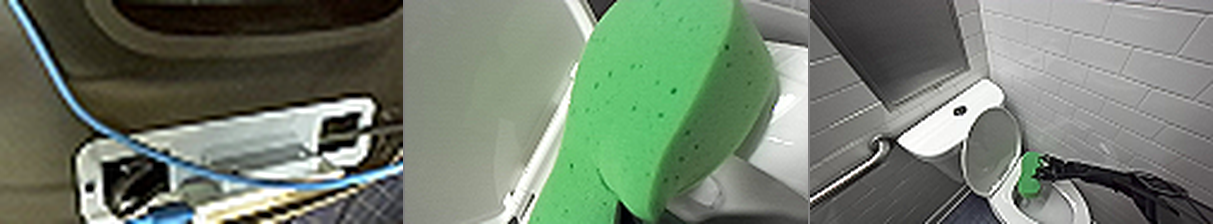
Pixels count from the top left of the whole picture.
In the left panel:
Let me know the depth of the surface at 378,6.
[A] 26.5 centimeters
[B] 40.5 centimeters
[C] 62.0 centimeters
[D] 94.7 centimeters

A

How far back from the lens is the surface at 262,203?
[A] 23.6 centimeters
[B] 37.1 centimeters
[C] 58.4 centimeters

A

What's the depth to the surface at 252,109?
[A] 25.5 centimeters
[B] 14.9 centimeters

A

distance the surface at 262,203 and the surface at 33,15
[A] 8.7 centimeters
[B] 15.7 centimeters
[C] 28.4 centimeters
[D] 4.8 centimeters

B

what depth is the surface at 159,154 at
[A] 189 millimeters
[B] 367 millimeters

A

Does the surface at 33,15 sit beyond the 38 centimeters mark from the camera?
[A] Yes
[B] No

B

